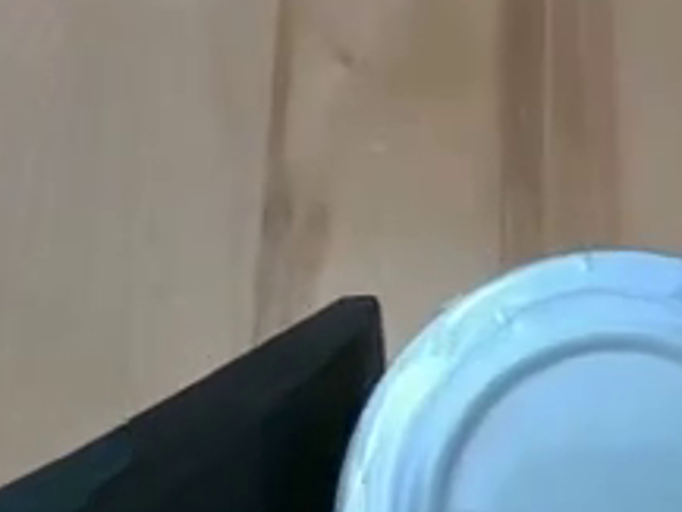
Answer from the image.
Query: Estimate the camera's range to the spot at pixel (520, 54). (in centimetres)
Result: 21cm
Query: If I'm looking through this camera, how far away is the jar at (620, 491) in centimetres?
Result: 7cm
Query: Check whether the spot at pixel (542, 171) lies at a greater depth than the spot at pixel (586, 277). Answer yes or no.
Result: yes
Query: The spot at pixel (281, 89) — depth in centimetres?
Result: 22cm
Query: Camera-to-spot at pixel (158, 274) range in centimetres?
Result: 21cm
